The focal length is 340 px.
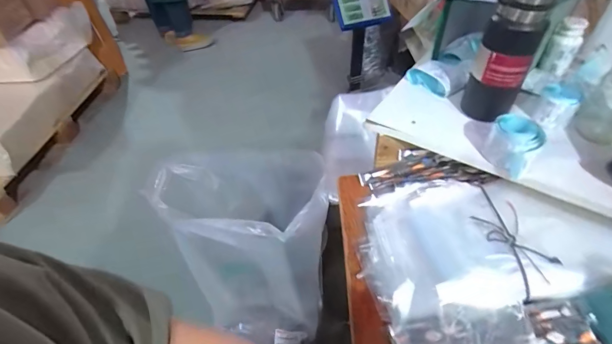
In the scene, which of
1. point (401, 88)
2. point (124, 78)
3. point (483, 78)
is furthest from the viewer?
point (124, 78)

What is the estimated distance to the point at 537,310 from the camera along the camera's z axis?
450 mm

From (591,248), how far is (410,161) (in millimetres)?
296

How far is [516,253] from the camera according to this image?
0.49m

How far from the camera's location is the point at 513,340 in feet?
1.40

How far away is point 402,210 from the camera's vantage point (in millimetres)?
570

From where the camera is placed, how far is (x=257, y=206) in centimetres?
71.6

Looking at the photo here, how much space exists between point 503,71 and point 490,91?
5.8cm

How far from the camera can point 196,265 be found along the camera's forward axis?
730 millimetres

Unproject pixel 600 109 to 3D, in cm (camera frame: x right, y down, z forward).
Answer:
(47.9, -10.2, 55.5)

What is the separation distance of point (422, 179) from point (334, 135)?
0.50m

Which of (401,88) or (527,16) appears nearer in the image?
(527,16)

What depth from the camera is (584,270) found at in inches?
18.92

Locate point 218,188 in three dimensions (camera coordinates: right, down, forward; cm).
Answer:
(-17.3, 3.2, 67.8)

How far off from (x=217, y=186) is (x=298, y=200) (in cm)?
17.2

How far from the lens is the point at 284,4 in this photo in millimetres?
2246

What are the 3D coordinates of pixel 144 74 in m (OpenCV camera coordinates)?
(-0.956, -0.579, 2.022)

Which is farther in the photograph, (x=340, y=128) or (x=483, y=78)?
(x=340, y=128)

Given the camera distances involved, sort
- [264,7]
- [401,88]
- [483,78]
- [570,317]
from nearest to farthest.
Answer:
1. [570,317]
2. [483,78]
3. [401,88]
4. [264,7]

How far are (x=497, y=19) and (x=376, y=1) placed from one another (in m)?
0.98

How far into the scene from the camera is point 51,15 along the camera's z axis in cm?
146.9

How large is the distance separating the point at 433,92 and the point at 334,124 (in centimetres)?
47.8

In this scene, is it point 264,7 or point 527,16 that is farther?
point 264,7
